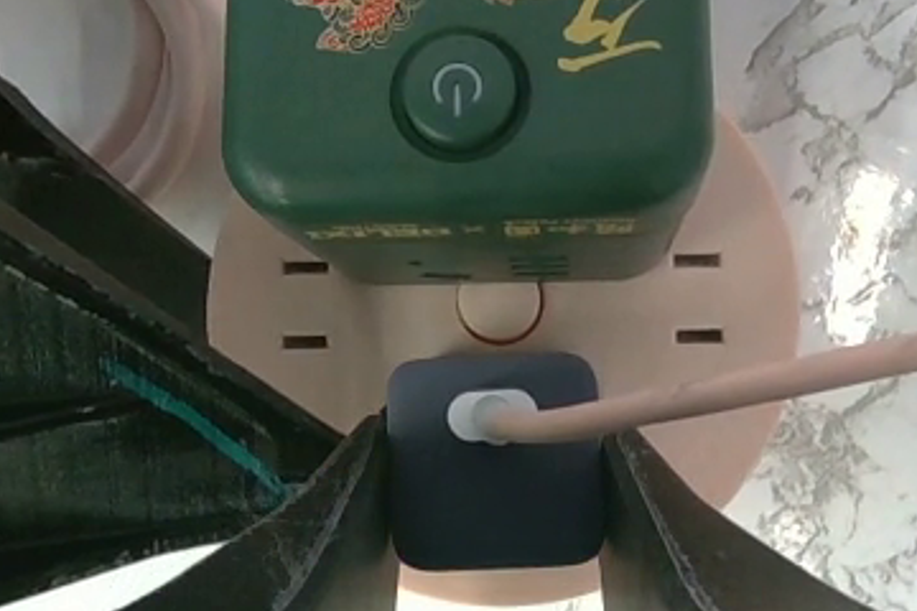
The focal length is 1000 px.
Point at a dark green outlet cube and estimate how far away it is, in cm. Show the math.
Location: (469, 98)
Edge pixels: (228, 20), (707, 13)
Size in pixels = √((707 - 228)² + (20 - 13)²) = 479 px
Physical size ≈ 5.1 cm
Depth = focal length × physical size / size in pixels = 1000 × 5.1 / 479 = 10.6 cm
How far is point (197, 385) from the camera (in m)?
0.139
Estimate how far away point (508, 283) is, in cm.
15.7
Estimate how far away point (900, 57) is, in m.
0.185
